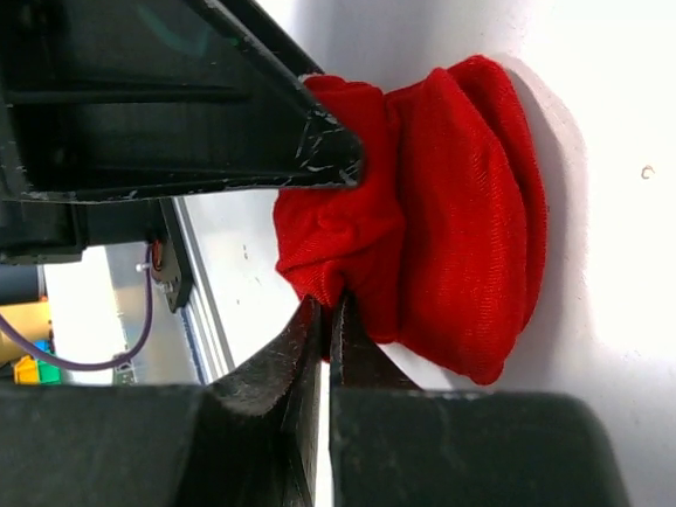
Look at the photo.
Estimate the distance from the camera to pixel <496, 179>. -> Approximately 3.9 inches.
Distance of the red sock at <467, 201> from the lens? -> Approximately 4.1 inches.
how about pixel <654, 227>, is it farther than 7.5 inches from the camera
Return a boolean. -> False
Depth-wise, pixel <378, 307> or pixel <464, 465>: which comes first? -> Pixel <464, 465>.
Quick one: depth of pixel <333, 181>? -> Approximately 4.7 inches.
Work out how far pixel <446, 104> is from the camera's viewpoint. -> Approximately 4.2 inches.
What's the depth of pixel <455, 123> in this frame? -> Approximately 4.2 inches.
